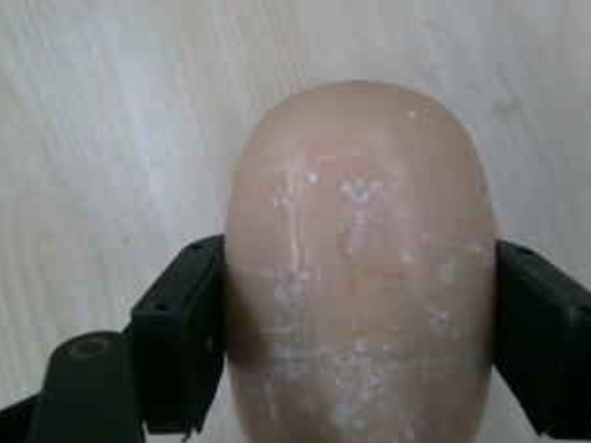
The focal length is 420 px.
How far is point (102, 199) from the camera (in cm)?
12.9
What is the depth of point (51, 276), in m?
0.129
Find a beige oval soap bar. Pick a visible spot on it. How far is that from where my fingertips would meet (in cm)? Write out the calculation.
Where the fingertips would meet: at (345, 257), depth ≈ 11.2 cm
Beige oval soap bar: at (360, 245), depth ≈ 7.3 cm
Forward = object depth - fingertip depth = 7.3 - 11.2 = -3.9 cm
Right of the fingertips ≈ -0.1 cm
Down from the fingertips ≈ -0.4 cm
Straight-line distance = sqrt(forward^2 + right^2 + down^2) = sqrt((-3.9)^2 + (-0.1)^2 + (-0.4)^2) = 3.9 cm
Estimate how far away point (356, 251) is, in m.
0.073
